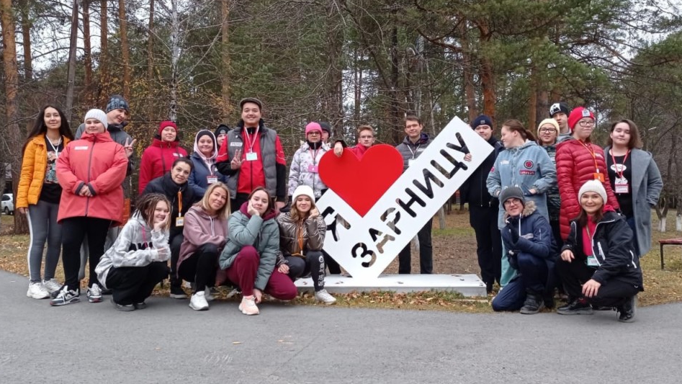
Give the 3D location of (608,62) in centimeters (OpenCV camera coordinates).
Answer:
(642, -311, 1241)

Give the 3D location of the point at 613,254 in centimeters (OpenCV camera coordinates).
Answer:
(225, 52, 427)

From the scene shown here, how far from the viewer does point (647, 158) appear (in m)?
4.98

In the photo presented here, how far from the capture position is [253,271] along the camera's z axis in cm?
471

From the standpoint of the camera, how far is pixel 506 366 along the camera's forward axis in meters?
3.19

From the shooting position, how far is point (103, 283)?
467 centimetres

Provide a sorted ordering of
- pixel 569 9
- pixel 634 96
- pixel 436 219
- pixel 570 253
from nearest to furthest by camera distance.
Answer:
pixel 570 253 < pixel 569 9 < pixel 634 96 < pixel 436 219

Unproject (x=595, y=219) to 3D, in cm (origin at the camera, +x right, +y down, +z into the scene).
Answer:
(220, 24, 447)

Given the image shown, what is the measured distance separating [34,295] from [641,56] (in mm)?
13084

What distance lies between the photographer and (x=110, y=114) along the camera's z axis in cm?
580

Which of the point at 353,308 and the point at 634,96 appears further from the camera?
the point at 634,96

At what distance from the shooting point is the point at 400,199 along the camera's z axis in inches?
230

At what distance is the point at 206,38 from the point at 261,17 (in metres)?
4.50

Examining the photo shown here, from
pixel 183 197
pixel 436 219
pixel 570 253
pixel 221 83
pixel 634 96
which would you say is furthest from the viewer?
pixel 436 219

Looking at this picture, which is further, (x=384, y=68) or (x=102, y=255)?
(x=384, y=68)

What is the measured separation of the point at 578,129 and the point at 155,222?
13.5ft

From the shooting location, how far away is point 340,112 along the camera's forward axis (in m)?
10.4

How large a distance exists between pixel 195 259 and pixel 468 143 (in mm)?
3125

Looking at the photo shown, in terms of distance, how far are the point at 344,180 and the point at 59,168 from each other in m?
2.91

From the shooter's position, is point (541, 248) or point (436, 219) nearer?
point (541, 248)

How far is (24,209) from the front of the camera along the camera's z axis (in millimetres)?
5215

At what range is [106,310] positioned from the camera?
4699 millimetres

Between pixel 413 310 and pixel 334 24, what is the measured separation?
23.0ft
